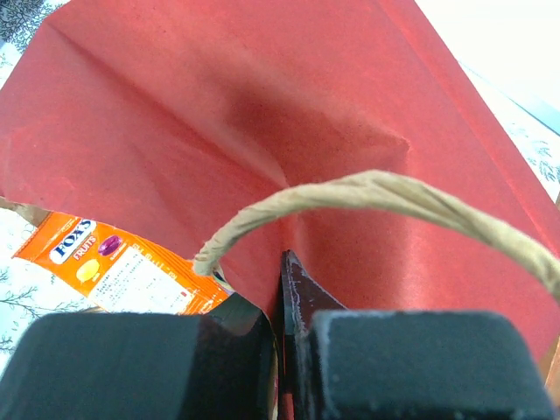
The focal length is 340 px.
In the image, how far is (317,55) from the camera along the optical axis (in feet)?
0.594

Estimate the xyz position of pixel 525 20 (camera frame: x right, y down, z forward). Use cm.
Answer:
(22.3, -17.9, 31.7)

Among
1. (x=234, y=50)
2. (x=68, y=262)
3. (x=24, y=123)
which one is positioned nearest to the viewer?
(x=24, y=123)

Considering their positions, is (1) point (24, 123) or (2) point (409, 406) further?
(1) point (24, 123)

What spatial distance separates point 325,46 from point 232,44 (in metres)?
0.052

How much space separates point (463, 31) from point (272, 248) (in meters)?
0.355

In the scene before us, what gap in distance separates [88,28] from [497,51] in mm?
385

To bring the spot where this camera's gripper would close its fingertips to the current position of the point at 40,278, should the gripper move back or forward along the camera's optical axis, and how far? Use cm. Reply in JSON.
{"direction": "forward", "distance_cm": 10.6}

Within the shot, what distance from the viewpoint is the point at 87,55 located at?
0.149 meters

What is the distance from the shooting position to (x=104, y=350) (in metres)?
0.031

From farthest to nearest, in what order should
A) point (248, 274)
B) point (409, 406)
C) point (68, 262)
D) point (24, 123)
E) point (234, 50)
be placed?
point (68, 262)
point (234, 50)
point (24, 123)
point (248, 274)
point (409, 406)

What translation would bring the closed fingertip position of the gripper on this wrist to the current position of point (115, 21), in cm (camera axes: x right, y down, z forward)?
(-7.5, -10.4, 0.1)

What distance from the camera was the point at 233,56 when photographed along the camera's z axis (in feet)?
0.541

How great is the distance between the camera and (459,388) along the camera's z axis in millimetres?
29

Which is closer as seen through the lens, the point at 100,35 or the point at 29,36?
the point at 100,35

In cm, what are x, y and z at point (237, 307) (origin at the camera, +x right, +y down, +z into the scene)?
(-1.2, 2.3, 8.3)

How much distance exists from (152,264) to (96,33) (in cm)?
15.7

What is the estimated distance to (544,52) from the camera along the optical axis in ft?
1.096

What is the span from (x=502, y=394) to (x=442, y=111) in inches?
8.49

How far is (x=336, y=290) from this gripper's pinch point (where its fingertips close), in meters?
0.044

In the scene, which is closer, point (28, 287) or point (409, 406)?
point (409, 406)

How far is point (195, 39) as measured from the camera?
160 mm

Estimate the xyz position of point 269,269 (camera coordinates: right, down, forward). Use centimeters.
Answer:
(-0.5, 1.9, 11.4)

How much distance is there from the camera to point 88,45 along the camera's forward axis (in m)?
0.149

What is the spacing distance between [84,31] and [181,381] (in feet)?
0.559

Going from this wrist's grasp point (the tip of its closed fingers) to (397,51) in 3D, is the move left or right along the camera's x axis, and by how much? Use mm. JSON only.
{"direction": "right", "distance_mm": 68}

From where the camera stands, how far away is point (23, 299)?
0.252m
